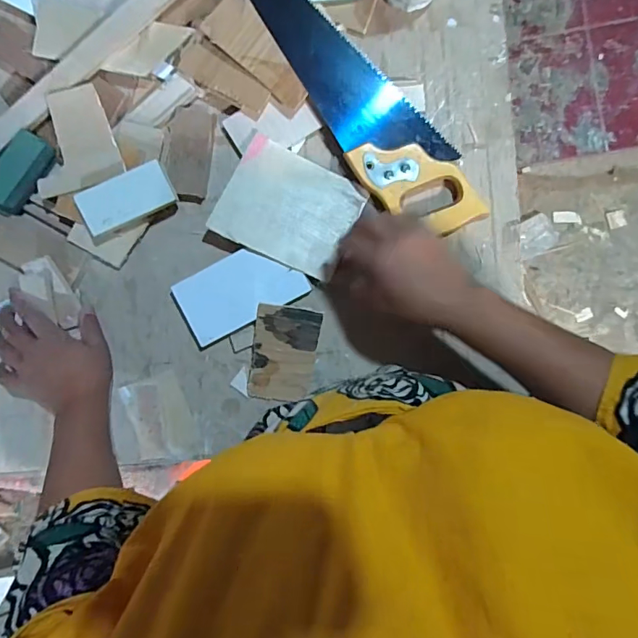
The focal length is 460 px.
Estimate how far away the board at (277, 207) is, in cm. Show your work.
Edge pixels: (229, 180), (342, 236)
Actual size: about 14.4 cm
Size in the image = sqrt((342 - 229)^2 + (236 - 180)^2) = 126 px
Distance from the camera = focal length * actual size / size in the image = 460 * 14.4 / 126 = 52.6 cm
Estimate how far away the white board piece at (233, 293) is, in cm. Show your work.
Edge pixels: (191, 334), (303, 275)
Actual size: about 14.8 cm
Size in the image = sqrt((303 - 191)^2 + (334 - 275)^2) = 127 px
Distance from the camera = focal length * actual size / size in the image = 460 * 14.8 / 127 = 53.6 cm
